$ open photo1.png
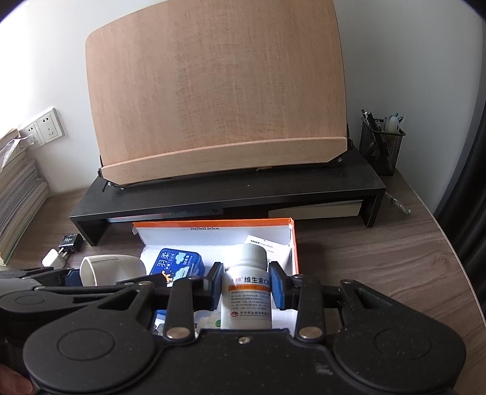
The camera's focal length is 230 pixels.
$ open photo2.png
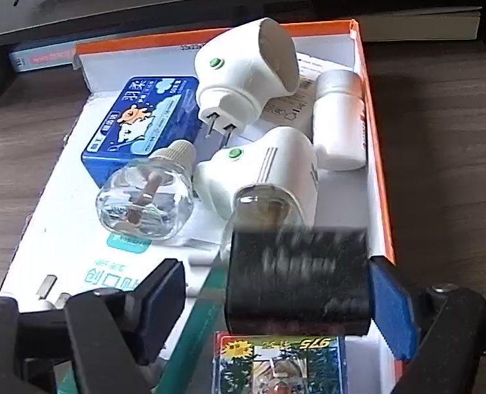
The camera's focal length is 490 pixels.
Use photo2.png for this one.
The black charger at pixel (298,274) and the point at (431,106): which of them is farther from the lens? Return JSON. {"estimate": "point at (431,106)"}
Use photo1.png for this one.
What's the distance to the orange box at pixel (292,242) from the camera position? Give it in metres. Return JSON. {"estimate_m": 0.259}
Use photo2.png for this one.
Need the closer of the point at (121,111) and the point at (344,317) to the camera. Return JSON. {"estimate": "point at (344,317)"}
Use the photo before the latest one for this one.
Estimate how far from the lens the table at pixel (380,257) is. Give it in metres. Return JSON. {"estimate_m": 0.267}
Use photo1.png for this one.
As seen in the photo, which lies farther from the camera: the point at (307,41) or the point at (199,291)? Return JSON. {"estimate": "point at (307,41)"}
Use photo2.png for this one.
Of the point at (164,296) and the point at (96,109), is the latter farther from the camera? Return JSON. {"estimate": true}
